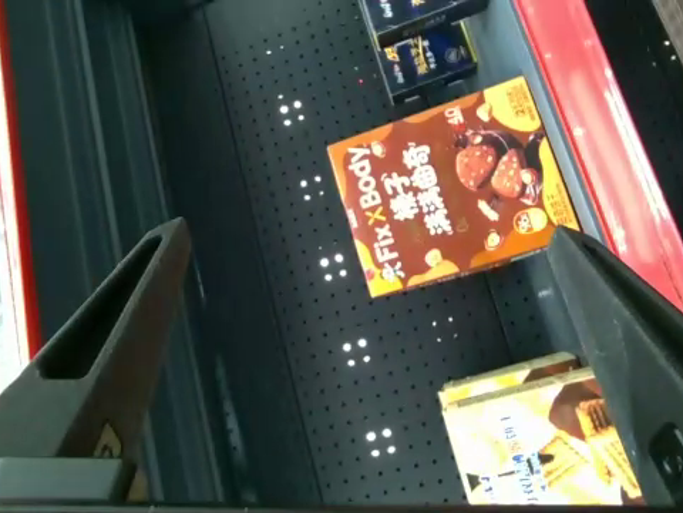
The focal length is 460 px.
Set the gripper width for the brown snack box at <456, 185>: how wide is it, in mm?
Just about 170mm.

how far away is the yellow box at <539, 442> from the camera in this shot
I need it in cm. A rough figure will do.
Maybe 35cm.

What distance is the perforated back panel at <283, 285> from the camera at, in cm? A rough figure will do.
It's about 63cm away.

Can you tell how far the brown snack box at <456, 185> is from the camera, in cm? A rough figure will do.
The camera is 37cm from the brown snack box at <456, 185>.

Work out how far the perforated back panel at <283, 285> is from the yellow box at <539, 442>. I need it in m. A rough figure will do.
Best guess: 0.37m.

